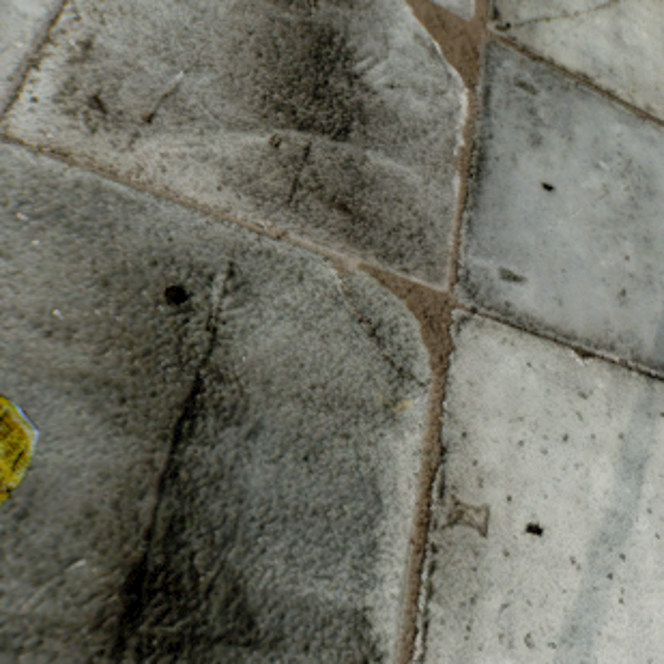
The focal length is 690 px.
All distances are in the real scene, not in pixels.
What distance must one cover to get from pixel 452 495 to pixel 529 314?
1068mm

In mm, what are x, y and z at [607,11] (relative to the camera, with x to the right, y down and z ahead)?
(1978, -2278, 4777)

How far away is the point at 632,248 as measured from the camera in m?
3.82

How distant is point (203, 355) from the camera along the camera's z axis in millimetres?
2740

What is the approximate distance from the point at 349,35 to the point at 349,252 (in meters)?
1.35

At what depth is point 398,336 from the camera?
10.0 feet

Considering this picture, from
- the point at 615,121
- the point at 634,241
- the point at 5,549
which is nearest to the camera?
the point at 5,549

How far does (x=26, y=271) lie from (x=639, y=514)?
2769 millimetres

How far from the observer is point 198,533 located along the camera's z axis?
2.45 meters

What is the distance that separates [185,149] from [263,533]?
1.66 meters

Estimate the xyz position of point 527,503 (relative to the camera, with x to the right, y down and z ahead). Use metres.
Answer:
(0.86, 0.76, 2.89)

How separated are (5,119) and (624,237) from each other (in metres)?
3.08

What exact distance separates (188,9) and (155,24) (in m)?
0.20

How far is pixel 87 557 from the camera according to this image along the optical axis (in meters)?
2.32

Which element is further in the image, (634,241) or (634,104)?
(634,104)

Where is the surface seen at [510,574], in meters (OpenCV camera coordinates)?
(0.74, 1.01, 2.72)

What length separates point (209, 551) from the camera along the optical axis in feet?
7.99

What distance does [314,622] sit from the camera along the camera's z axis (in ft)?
7.97

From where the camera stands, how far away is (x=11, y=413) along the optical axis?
2453 millimetres

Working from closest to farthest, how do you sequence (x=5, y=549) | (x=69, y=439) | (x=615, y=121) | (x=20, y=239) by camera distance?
1. (x=5, y=549)
2. (x=69, y=439)
3. (x=20, y=239)
4. (x=615, y=121)

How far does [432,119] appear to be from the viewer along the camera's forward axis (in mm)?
3713

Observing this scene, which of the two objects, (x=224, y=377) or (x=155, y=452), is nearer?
(x=155, y=452)
